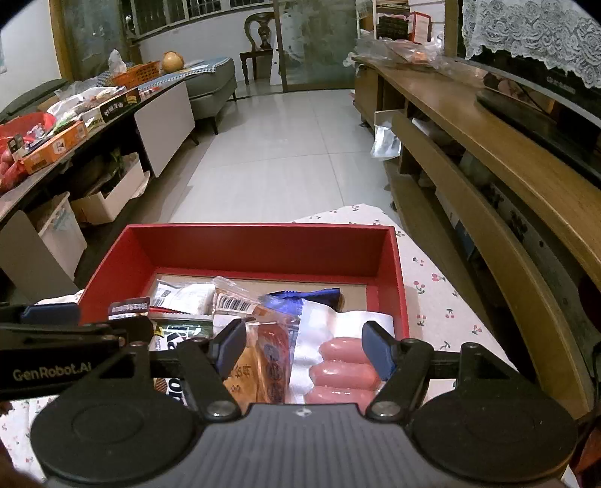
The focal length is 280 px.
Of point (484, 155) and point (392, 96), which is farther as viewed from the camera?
point (392, 96)

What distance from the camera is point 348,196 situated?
35.40 inches

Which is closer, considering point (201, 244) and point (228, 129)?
point (201, 244)

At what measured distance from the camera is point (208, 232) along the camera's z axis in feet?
0.868

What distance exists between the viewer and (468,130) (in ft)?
0.985

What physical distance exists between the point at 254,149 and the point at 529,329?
4.166 ft

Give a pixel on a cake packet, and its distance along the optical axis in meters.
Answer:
(272, 364), 0.161 meters

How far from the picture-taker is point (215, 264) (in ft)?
0.970

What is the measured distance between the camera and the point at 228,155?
1212 mm

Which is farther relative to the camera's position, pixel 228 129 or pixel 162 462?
pixel 228 129

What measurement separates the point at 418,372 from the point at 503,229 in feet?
0.968

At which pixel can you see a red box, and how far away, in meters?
(263, 240), 0.263 meters

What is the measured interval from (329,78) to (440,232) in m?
2.183

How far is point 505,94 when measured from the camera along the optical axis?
53.7cm

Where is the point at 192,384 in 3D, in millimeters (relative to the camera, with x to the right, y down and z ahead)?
(-29, 32, 65)

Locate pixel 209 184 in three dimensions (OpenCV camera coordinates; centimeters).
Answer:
(-37.1, -30.5, 103.8)

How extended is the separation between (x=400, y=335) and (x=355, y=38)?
259.3cm

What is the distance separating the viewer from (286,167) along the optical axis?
107.1 cm

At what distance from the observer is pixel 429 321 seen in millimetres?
248
